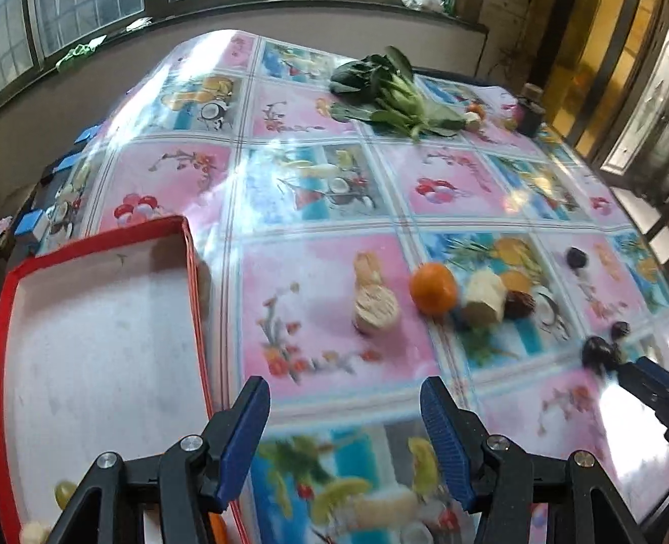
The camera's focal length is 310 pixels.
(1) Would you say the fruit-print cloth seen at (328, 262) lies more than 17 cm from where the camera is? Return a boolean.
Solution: true
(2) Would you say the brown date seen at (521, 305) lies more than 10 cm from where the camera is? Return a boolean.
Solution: true
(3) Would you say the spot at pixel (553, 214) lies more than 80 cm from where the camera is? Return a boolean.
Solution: false
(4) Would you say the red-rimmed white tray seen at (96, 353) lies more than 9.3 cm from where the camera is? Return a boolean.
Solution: true
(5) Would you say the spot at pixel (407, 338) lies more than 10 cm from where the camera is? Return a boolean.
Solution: true
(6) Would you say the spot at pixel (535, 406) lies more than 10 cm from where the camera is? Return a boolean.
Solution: true
